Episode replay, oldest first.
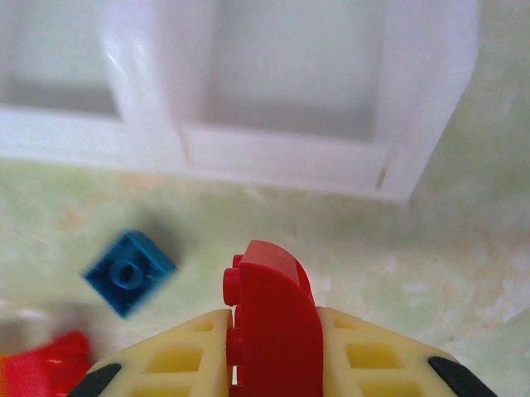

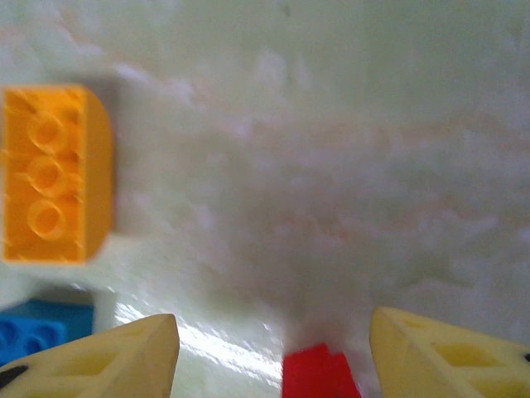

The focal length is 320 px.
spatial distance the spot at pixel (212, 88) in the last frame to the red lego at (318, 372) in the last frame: 4.6 inches
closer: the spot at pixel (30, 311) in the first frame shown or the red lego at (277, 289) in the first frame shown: The red lego at (277, 289) in the first frame shown
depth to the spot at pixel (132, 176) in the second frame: 5.3 inches
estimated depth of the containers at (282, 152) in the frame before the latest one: 5.6 inches
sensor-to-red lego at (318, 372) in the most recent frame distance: 4.5 inches
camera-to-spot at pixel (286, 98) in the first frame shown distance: 7.4 inches
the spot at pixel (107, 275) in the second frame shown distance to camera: 5.4 inches
